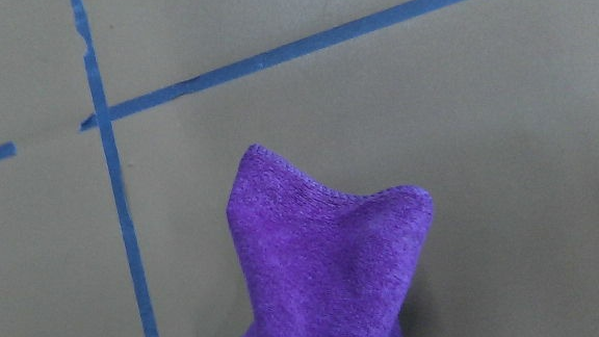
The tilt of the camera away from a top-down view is 11 degrees.
